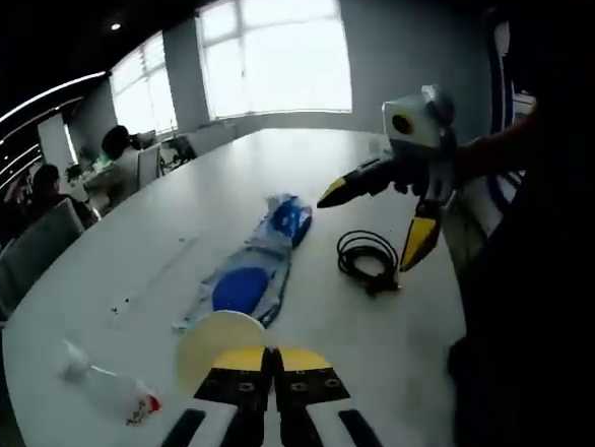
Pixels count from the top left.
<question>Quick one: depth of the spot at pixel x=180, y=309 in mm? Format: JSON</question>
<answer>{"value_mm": 306}</answer>
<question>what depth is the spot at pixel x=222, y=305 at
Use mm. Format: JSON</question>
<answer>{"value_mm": 295}</answer>
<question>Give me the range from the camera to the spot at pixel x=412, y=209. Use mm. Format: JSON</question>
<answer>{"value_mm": 525}</answer>
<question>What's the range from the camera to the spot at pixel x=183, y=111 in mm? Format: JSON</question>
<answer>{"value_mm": 2577}</answer>
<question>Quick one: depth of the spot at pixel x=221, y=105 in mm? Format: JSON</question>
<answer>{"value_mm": 2448}</answer>
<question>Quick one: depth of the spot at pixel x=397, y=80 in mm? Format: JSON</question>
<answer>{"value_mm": 1634}</answer>
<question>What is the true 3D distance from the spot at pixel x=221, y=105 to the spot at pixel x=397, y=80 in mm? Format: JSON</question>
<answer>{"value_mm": 2151}</answer>
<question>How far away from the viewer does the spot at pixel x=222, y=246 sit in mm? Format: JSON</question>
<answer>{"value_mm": 442}</answer>
